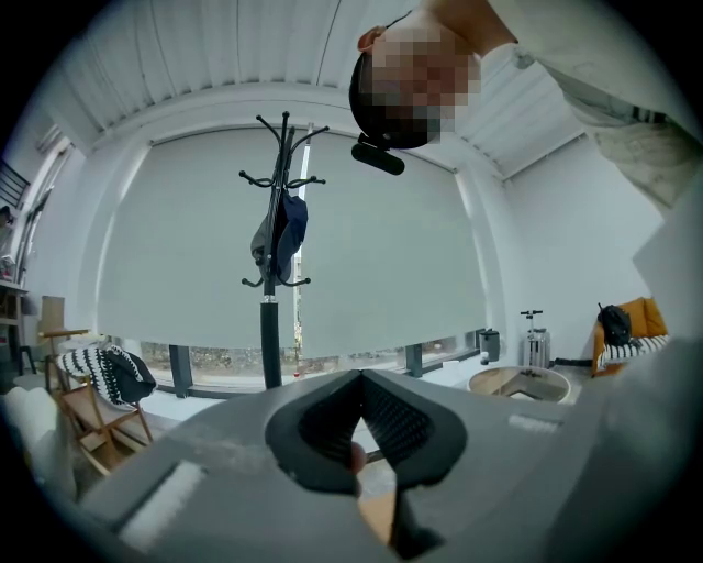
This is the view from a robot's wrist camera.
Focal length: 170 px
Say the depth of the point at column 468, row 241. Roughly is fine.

5 feet

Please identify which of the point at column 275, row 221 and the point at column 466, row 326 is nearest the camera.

The point at column 275, row 221

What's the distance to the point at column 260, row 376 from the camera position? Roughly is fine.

3 feet

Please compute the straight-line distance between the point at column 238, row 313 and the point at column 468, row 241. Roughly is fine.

7 feet

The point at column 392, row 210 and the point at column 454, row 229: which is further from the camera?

The point at column 454, row 229

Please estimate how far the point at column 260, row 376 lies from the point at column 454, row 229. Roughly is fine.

7 feet

